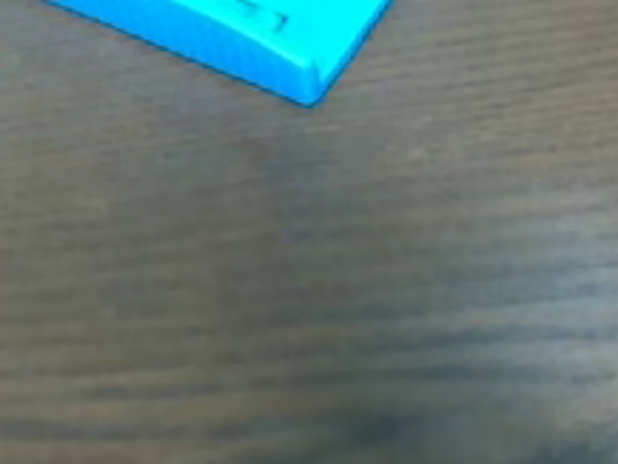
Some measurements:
For this image, determine the depth of the spot at (485, 240). A rough figure will do. Tell me briefly.

About 21 centimetres.

How far do you reckon the spot at (112, 340) is from the spot at (257, 385)? A rough figure will do. Tell me briefly.

roughly 4 centimetres

How far does the spot at (52, 397) sit from the spot at (266, 146)? A rough figure will do. Tell me briefly.

8 centimetres

What's the distance to the spot at (257, 385) from the camera position? A rough figure will do. Tell me briefly.

Its depth is about 20 centimetres.

What depth does the camera see the spot at (52, 397) at? A rough figure will do. Tell me briefly.

20 centimetres, roughly.

